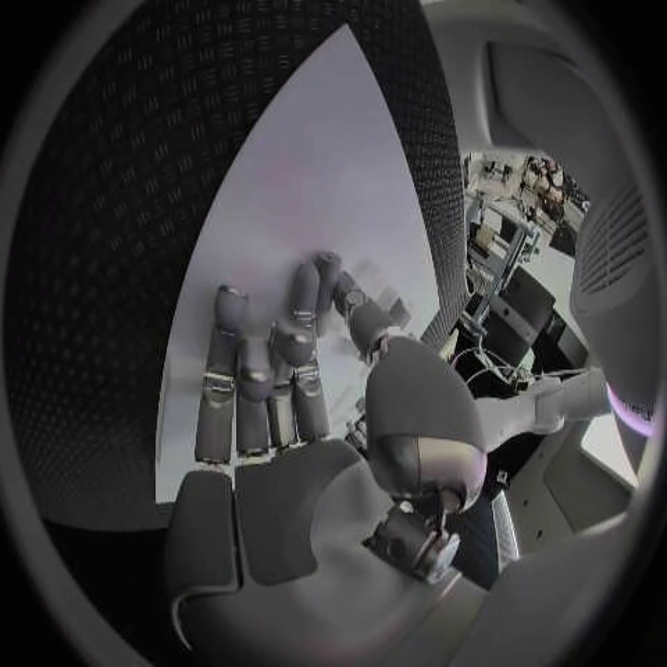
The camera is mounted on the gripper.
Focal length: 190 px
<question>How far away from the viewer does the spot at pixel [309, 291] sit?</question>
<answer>approximately 11.4cm</answer>
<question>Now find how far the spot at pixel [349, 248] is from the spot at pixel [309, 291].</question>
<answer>approximately 4.3cm</answer>
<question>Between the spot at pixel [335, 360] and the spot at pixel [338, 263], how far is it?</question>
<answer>approximately 10.3cm</answer>
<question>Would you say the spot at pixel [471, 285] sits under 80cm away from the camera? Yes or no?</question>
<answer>yes</answer>
